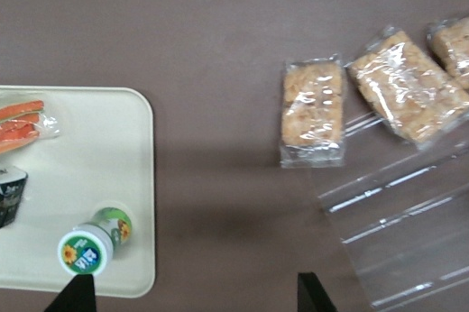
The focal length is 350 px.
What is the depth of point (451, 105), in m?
0.330
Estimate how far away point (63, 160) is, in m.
0.433
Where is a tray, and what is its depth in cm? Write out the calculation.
Position in the image: (132, 167)
Edge pixels: (40, 290), (44, 86)
Size in pixels = sqrt((44 - 40)^2 + (290 - 86)^2) = 204 px
Real size: about 27.2 cm
Distance from the camera = focal length * real size / size in pixels = 350 * 27.2 / 204 = 46.7 cm
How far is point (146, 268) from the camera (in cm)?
44.7
